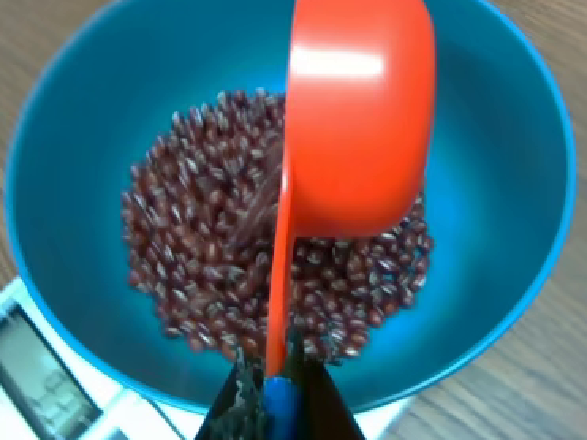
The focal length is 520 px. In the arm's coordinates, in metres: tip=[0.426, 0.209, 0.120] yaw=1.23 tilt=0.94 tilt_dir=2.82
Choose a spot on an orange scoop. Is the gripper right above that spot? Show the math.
Orange scoop: at (358, 119)
Spot straight below the gripper: (302, 437)
Error right in the image ≈ 0.014 m
Error up in the image ≈ 0.051 m
Image right, in the arm's axes = (cos(yaw), sin(yaw)) = (cos(1.23), sin(1.23)) = (0.334, 0.942)
Image up, in the arm's axes = (-sin(yaw), cos(yaw)) = (-0.942, 0.334)
Move = error right × image right + error up × image up = 0.014 × (0.334, 0.942) + 0.051 × (-0.942, 0.334) = (-0.043, 0.030) m
Goal = tip + move = (0.426, 0.209) + (-0.043, 0.030) = (0.383, 0.239) m
Distance to move = √((-0.043)² + 0.030²) = 0.052 m
Lined up (within 0.02 m)? 0.052 ≥ 0.02, so no
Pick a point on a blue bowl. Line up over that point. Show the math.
Blue bowl: at (182, 41)
Spot straight below the gripper: (302, 437)
Error right in the image ≈ -0.048 m
Error up in the image ≈ 0.140 m
Image right, in the arm's axes = (cos(yaw), sin(yaw)) = (cos(1.23), sin(1.23)) = (0.334, 0.942)
Image up, in the arm's axes = (-sin(yaw), cos(yaw)) = (-0.942, 0.334)
Move = error right × image right + error up × image up = -0.048 × (0.334, 0.942) + 0.140 × (-0.942, 0.334) = (-0.148, 0.002) m
Goal = tip + move = (0.426, 0.209) + (-0.148, 0.002) = (0.278, 0.211) m
Distance to move = √((-0.148)² + 0.002²) = 0.148 m
Already lined up (within 0.02 m)? 0.148 ≥ 0.02, so no
